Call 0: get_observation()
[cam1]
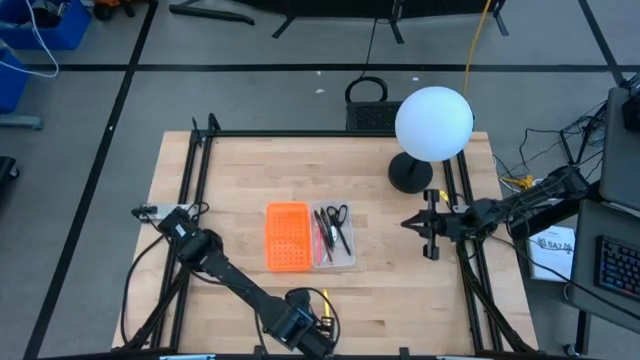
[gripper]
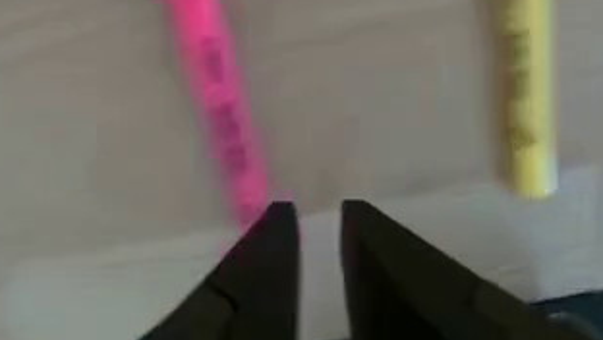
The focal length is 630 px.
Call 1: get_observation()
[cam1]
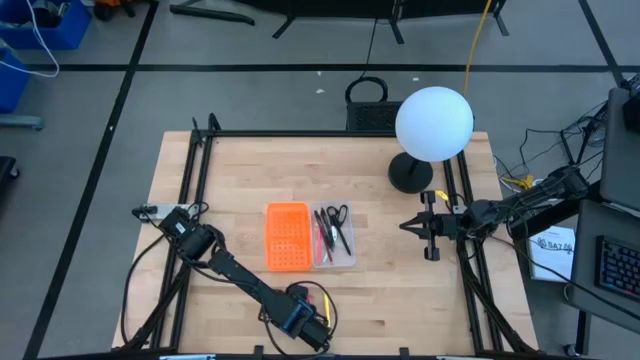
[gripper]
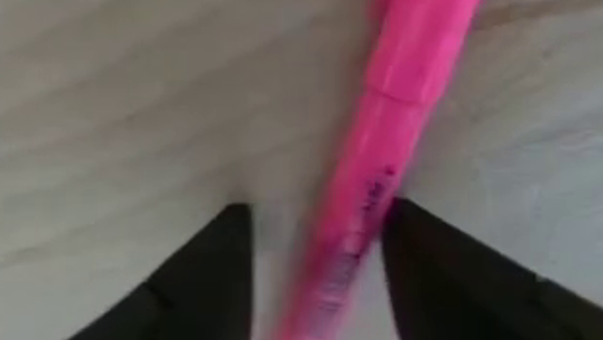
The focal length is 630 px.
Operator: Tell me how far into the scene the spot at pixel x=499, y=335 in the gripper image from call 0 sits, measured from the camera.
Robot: 0.065 metres
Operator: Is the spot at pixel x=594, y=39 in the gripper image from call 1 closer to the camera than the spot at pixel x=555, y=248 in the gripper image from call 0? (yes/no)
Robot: yes
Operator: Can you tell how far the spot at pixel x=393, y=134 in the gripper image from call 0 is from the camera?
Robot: 0.165 metres
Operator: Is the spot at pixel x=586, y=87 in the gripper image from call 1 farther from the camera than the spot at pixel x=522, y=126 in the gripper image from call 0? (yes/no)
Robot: no
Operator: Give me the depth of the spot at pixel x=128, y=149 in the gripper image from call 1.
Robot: 0.091 metres
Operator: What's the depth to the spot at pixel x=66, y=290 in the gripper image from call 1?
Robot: 0.104 metres
